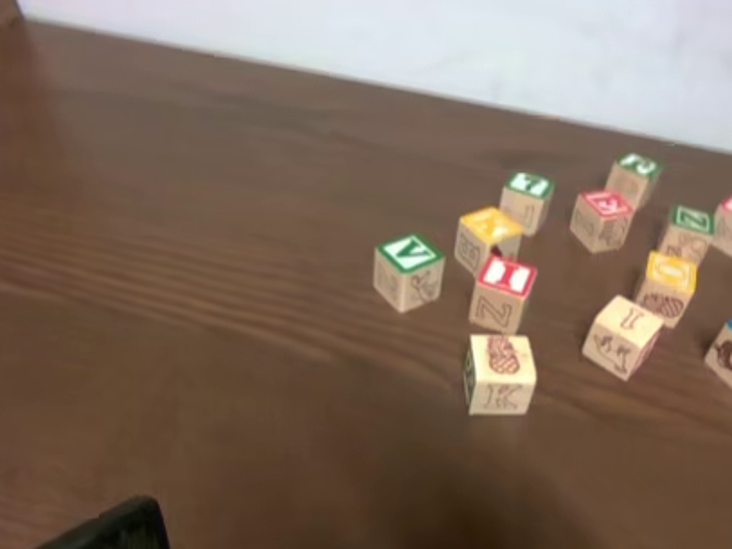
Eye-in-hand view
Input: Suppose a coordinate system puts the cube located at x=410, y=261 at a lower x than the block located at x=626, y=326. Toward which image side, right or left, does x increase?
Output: Right
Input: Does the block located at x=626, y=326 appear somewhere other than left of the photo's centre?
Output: Yes
